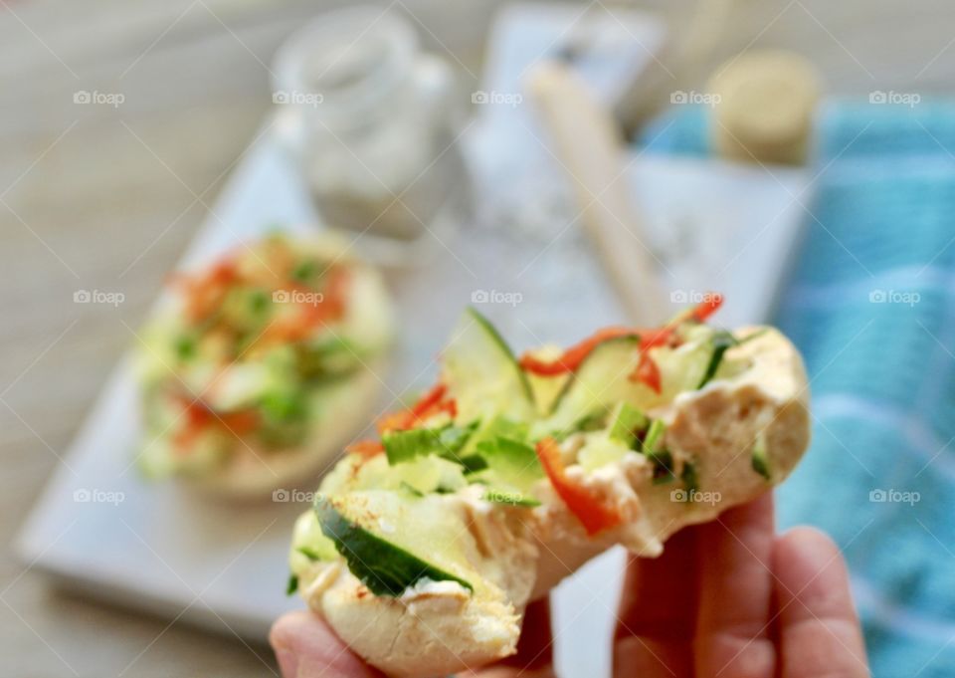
How far does the open-faced sandwich at <540, 481> sit from the wooden handle at <600, 185> (mm)?
183 millimetres
What width must the gripper clear to close on the glass jar at <370, 123> (mm)?
54 millimetres
Estimate the distance between the camera and the open-faced sandwich at <540, 481>. In mm, please.
315 millimetres
